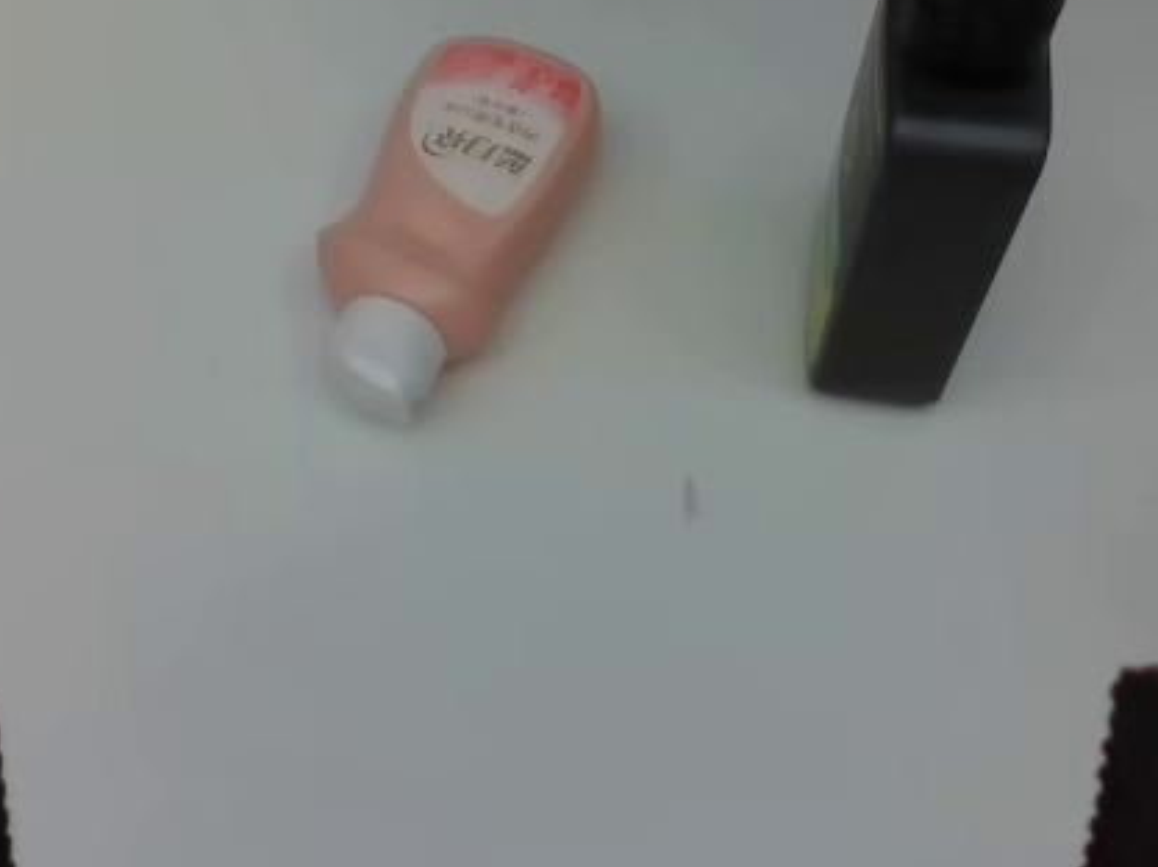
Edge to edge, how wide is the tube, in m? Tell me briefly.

The tube: about 0.049 m.

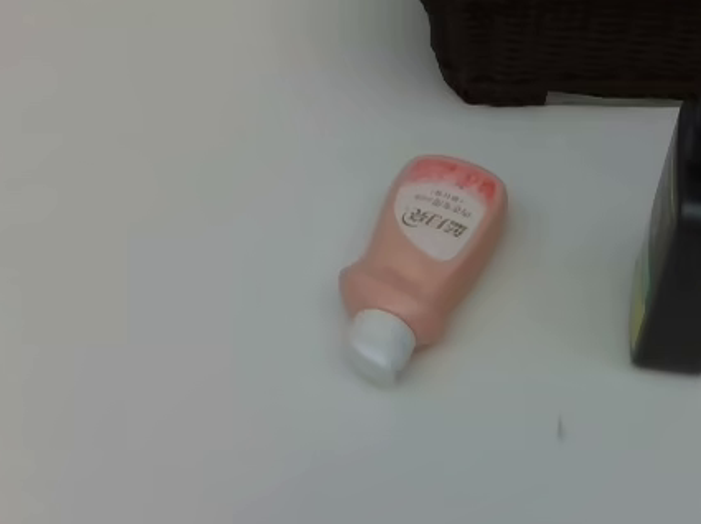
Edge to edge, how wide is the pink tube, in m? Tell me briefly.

The pink tube: about 0.048 m.

